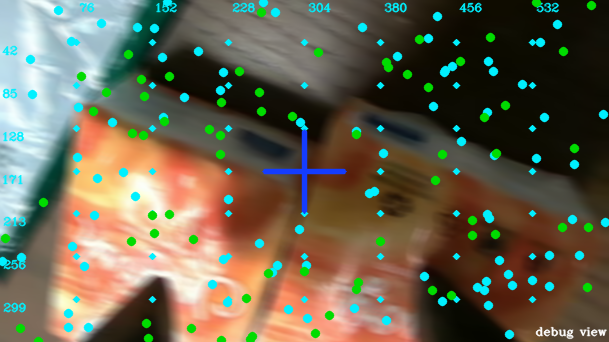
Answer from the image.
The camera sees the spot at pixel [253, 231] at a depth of 11 centimeters.
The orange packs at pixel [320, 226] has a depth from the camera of 10 centimeters.
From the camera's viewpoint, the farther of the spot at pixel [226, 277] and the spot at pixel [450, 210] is the spot at pixel [226, 277].
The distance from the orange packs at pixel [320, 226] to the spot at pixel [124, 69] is 6 centimeters.
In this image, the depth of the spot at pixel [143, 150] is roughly 11 centimeters.
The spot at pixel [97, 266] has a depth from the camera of 12 centimeters.
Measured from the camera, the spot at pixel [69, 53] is 12 centimeters away.
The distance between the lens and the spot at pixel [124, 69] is 12 centimeters.
